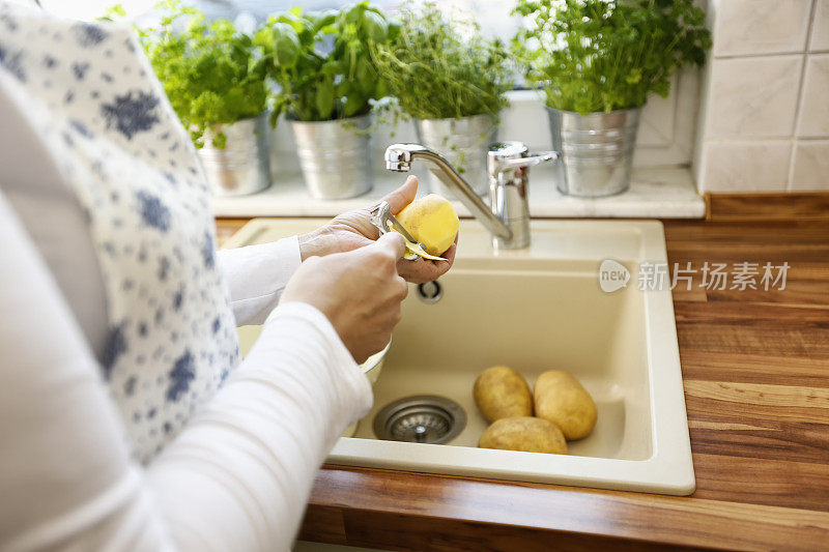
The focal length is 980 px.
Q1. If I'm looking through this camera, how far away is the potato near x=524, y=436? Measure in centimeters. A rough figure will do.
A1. That's 101cm.

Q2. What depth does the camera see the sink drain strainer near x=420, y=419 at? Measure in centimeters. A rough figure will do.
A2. It's 122cm away.

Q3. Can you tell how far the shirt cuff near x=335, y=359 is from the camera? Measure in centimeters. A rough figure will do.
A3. Around 71cm.

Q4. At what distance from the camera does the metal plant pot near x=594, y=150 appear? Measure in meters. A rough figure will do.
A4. Approximately 1.27m.

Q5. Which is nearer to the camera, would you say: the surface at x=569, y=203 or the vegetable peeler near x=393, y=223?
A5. The vegetable peeler near x=393, y=223 is closer to the camera.

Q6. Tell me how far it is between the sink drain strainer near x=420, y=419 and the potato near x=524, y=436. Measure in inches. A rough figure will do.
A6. My estimate is 9in.

